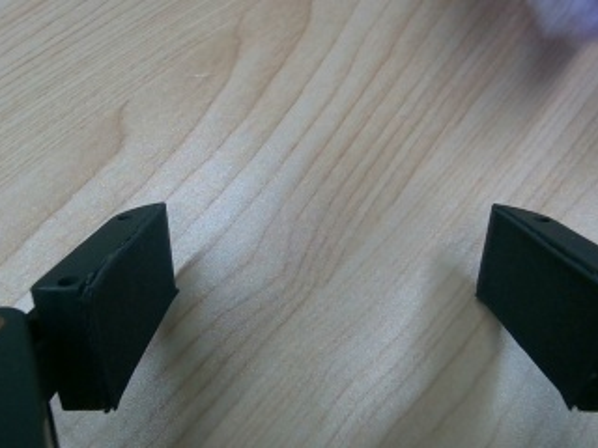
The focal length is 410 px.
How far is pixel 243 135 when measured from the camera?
12.2cm

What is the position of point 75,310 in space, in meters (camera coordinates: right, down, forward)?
(-0.033, 0.013, 0.060)

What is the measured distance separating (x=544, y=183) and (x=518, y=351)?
50 millimetres

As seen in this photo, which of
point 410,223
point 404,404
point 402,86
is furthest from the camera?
point 402,86

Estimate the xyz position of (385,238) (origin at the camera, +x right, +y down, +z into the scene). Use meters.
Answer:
(0.023, 0.004, 0.108)

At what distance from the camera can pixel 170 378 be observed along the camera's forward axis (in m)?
0.092

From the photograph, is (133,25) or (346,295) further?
(133,25)

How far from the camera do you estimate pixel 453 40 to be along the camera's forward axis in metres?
0.142

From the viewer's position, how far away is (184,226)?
0.356 feet

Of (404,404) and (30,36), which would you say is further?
(30,36)

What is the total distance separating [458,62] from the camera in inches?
5.40

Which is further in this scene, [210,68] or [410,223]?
[210,68]

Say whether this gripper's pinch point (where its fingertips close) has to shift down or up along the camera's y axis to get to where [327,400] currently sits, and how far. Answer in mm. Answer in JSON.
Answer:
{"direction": "down", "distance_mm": 33}

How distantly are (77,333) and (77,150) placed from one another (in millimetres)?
77

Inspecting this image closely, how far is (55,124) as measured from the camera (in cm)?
12.3

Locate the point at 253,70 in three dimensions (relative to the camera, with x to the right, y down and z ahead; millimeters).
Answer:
(-15, -51, 134)

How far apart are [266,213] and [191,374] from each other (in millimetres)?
44

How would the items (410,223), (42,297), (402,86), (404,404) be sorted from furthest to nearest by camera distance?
(402,86)
(410,223)
(404,404)
(42,297)

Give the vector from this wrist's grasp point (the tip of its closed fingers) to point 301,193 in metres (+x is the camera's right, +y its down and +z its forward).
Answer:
(-0.008, -0.015, 0.001)

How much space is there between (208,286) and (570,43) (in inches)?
5.82

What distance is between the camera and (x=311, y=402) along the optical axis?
9.0 centimetres

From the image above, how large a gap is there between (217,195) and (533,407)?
0.303ft

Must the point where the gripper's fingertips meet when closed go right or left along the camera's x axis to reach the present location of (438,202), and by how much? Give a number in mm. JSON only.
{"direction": "right", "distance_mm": 30}

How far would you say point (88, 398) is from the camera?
2.59 inches

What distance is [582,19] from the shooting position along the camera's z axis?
147mm

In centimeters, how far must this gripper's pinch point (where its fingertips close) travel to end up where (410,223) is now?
2.2

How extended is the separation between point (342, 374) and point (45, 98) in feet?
0.406
